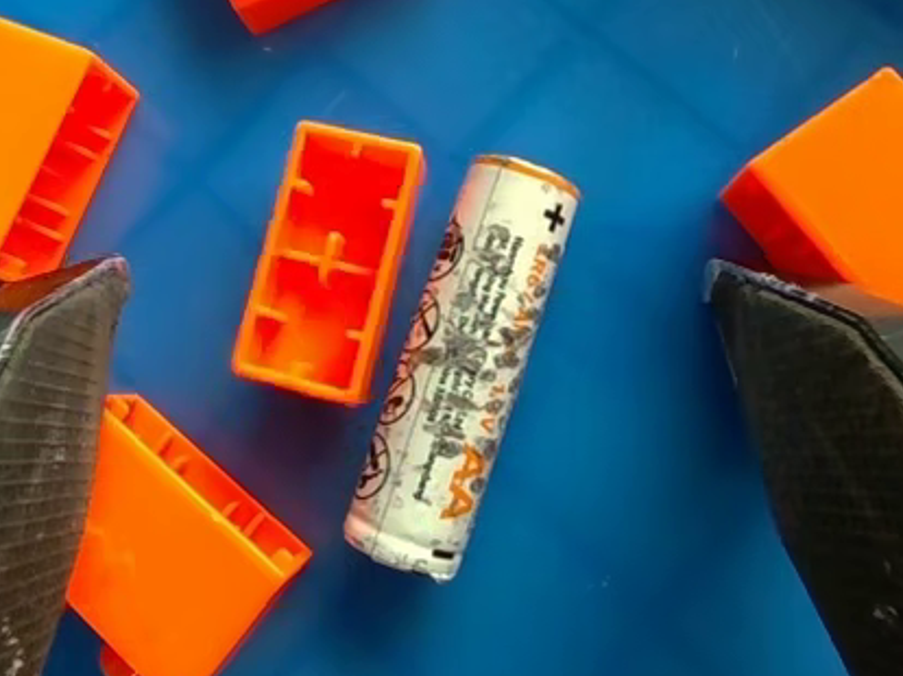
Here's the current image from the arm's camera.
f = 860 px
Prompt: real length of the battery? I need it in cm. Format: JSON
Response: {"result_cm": 5}

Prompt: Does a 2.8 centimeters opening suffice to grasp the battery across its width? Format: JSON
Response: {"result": true}

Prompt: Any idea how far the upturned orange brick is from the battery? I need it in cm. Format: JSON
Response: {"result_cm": 2}

